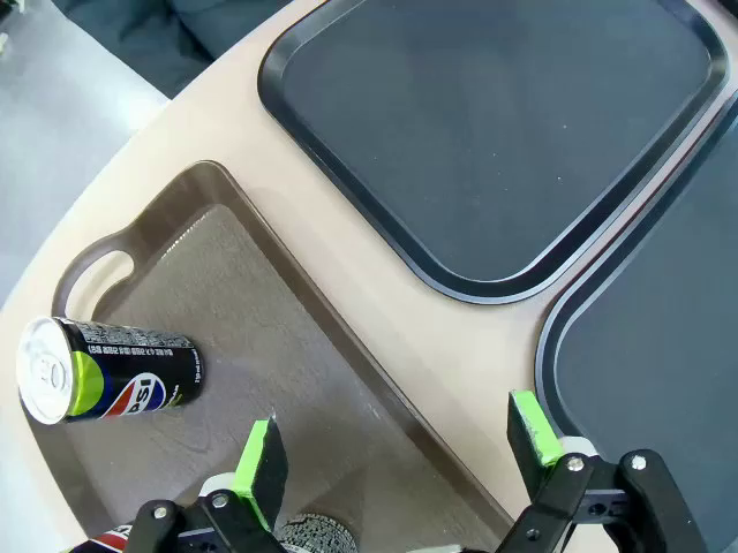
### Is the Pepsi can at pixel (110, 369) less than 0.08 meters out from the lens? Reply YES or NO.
NO

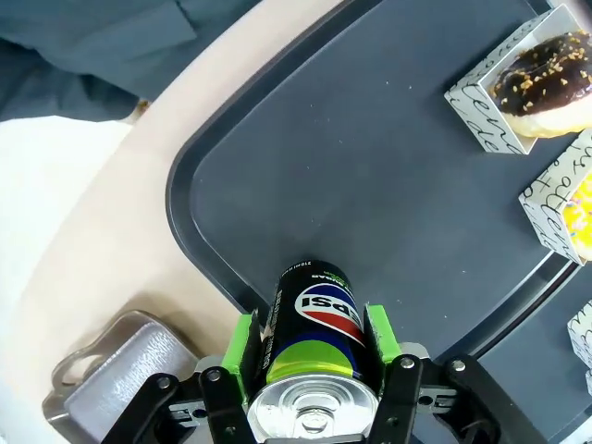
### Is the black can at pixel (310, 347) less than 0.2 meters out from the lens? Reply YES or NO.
YES

